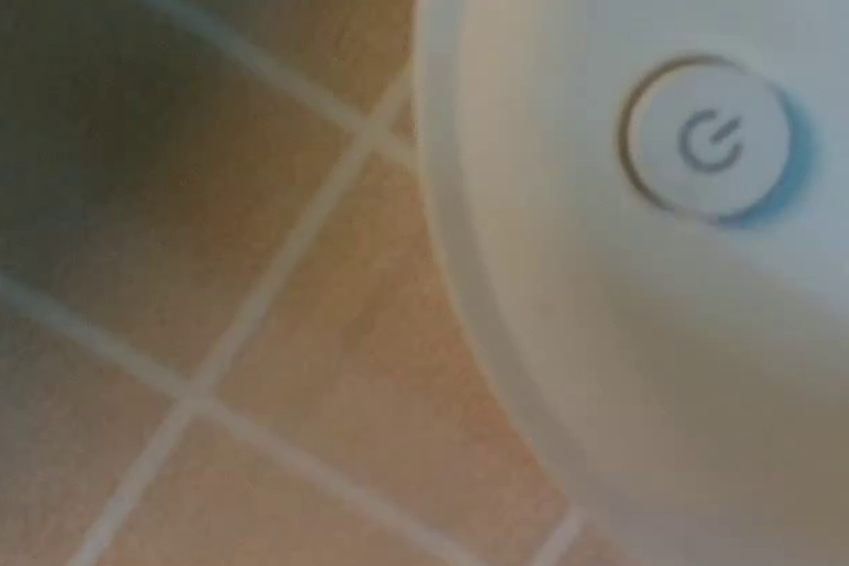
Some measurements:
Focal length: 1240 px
**Question:** If the wrist turned the camera away from the power button at column 709, row 138, would it be turning left or right?
**Answer:** Left.

**Question:** Would rotating the camera to the left push the power button at column 709, row 138 further from the centre of view?
**Answer:** Yes.

